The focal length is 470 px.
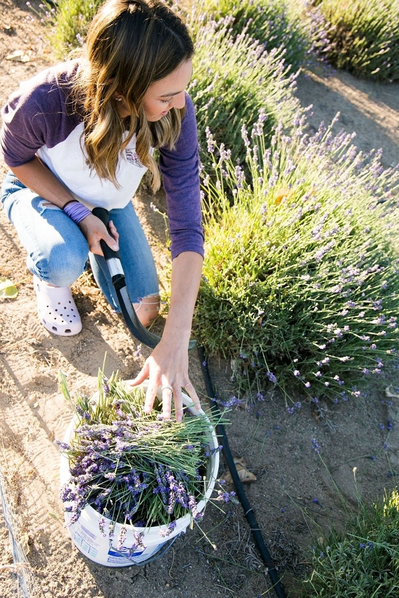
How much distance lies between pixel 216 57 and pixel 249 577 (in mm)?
2785

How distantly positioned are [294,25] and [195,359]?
322 cm

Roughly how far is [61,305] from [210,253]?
2.32ft

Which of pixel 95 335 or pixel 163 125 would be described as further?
pixel 95 335

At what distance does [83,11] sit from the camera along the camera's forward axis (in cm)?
302

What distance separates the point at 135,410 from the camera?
1499 mm

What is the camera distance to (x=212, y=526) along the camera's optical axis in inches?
69.2

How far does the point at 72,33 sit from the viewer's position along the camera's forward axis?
300cm

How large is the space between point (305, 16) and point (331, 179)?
3191 mm

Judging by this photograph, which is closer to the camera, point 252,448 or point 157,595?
point 157,595

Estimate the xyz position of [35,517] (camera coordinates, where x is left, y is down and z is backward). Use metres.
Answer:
(0.57, 0.76, -1.63)

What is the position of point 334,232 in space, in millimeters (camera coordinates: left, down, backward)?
(-614, -303, -2137)

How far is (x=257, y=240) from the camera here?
209 cm

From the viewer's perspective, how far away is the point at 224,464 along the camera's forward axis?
1.93m

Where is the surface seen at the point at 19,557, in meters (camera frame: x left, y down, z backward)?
(0.59, 0.84, -1.52)

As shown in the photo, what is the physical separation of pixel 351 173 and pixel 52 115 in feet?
7.21

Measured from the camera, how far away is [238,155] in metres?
2.93

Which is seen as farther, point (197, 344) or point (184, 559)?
point (197, 344)

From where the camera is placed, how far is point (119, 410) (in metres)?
1.45

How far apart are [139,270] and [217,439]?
2.68ft

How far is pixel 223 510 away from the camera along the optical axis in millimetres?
1818
